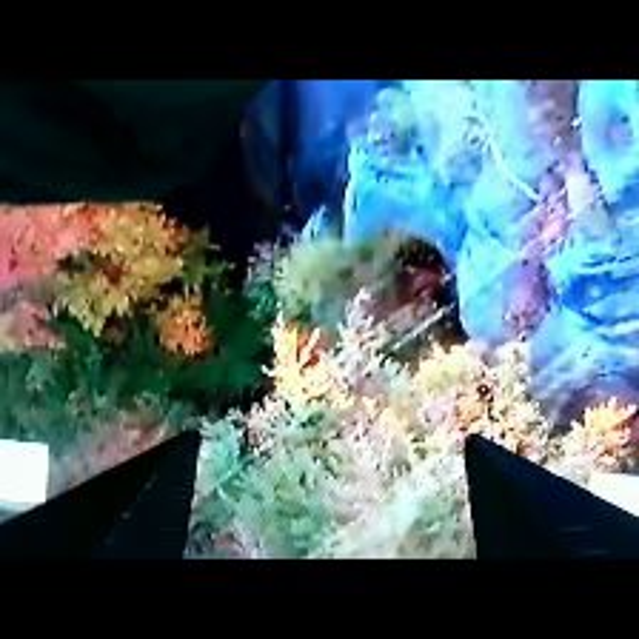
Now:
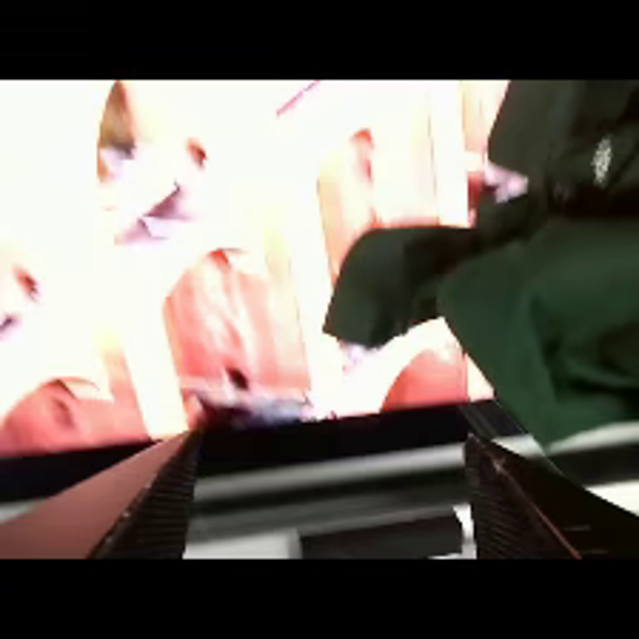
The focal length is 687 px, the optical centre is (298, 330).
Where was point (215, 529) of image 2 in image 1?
out of view
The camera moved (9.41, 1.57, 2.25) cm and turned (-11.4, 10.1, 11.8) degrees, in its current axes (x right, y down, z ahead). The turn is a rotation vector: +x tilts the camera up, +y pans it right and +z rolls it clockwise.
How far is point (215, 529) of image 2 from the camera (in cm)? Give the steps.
Match in image 1: out of view, so can't triangulate
Estimated depth ≈ 38.6 cm
